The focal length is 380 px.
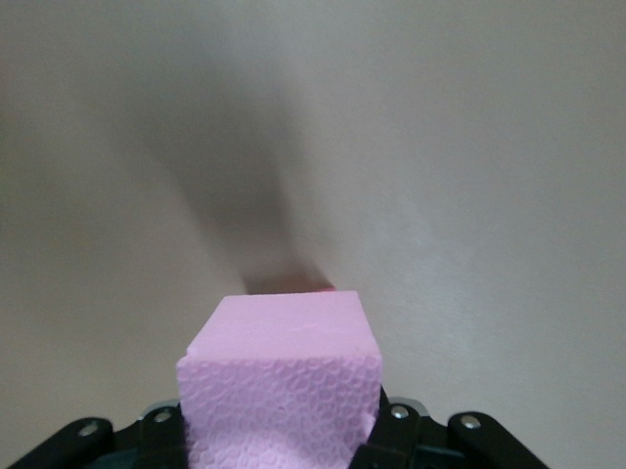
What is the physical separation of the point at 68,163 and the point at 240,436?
0.288 m

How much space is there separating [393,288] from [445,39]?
0.197 m

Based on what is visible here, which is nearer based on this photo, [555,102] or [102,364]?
[555,102]

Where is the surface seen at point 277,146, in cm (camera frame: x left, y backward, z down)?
(3.0, -29.9, -7.1)

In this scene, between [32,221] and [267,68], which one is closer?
[267,68]

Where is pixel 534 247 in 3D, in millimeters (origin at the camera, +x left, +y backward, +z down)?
(-177, -303, 9)

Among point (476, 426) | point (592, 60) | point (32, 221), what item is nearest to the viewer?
point (476, 426)

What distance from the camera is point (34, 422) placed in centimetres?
34.0

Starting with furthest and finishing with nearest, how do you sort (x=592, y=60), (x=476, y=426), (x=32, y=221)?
(x=32, y=221) > (x=592, y=60) > (x=476, y=426)

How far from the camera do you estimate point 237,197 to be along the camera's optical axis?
30.6 centimetres

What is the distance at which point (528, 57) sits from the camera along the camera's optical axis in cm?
28.3

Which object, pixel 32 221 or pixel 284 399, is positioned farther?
pixel 32 221

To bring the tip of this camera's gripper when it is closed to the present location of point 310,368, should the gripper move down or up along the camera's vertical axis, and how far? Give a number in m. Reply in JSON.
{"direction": "up", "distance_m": 0.021}

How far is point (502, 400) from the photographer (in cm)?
32.2

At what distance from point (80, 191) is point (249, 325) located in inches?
9.85

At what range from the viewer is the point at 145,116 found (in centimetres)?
29.8

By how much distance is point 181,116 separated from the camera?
29.7cm

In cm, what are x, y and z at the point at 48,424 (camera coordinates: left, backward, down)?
(24.2, -34.0, 17.1)

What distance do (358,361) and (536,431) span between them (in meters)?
0.309

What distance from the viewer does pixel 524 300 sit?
310 millimetres

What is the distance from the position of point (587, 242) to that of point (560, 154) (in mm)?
74

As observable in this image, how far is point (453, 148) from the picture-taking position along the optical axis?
0.966 ft

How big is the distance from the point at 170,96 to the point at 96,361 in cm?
23.6

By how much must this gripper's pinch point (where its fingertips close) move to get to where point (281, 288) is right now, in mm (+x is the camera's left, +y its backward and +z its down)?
(18, -151, -16)

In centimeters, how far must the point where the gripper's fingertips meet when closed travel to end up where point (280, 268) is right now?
15.4

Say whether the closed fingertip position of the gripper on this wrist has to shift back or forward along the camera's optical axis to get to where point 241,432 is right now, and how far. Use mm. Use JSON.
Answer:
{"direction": "back", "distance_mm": 52}

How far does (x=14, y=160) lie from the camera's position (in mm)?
306
